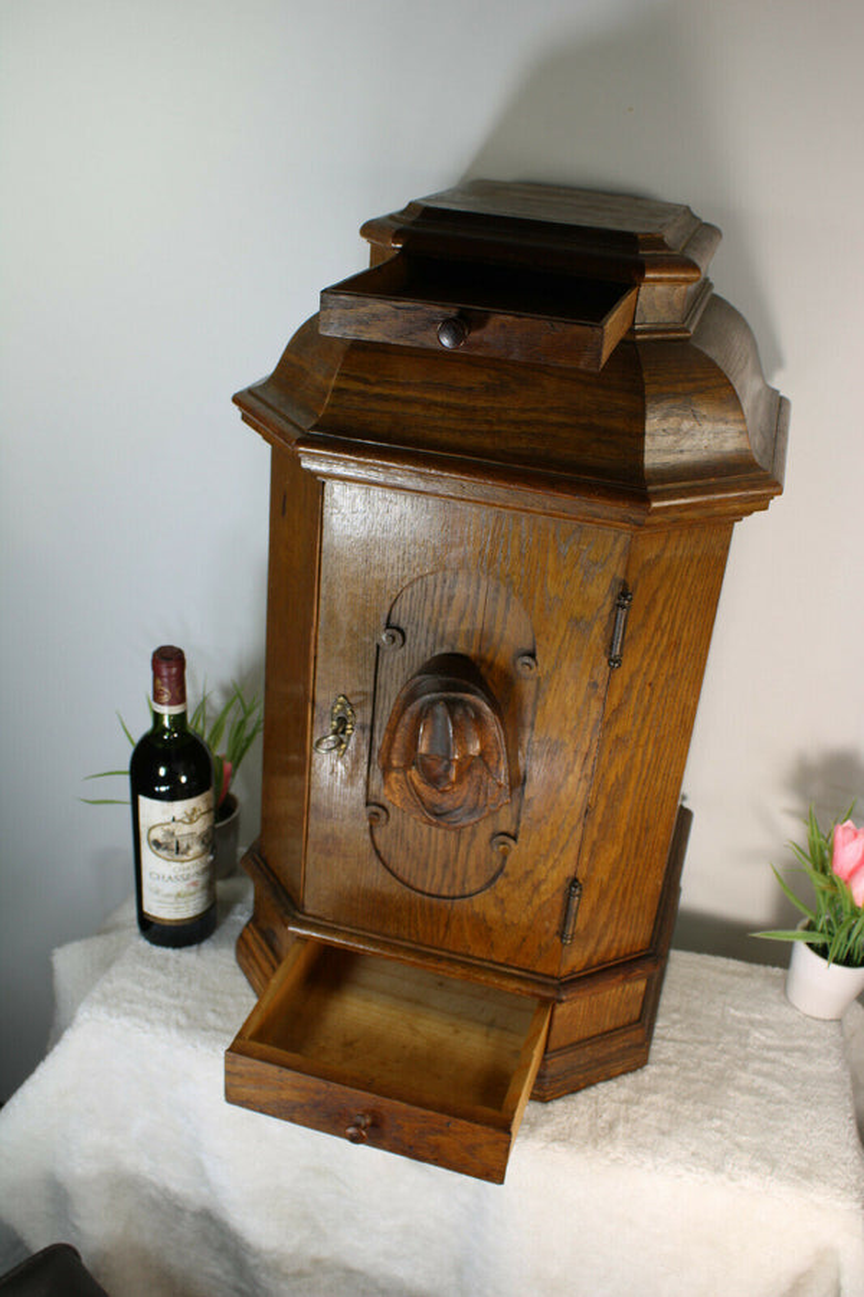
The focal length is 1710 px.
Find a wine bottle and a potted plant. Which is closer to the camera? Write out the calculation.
Wine bottle: pixel (173, 815), depth ≈ 165.3 cm
Potted plant: pixel (226, 765), depth ≈ 190.6 cm
Depths: 165.3 < 190.6
Closer to the camera: wine bottle
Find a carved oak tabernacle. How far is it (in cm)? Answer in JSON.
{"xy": [486, 657], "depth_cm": 147.3}
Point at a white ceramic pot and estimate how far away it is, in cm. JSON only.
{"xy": [226, 839], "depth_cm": 187.4}
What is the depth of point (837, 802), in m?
1.843
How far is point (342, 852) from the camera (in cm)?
158.4
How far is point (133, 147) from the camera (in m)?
1.749
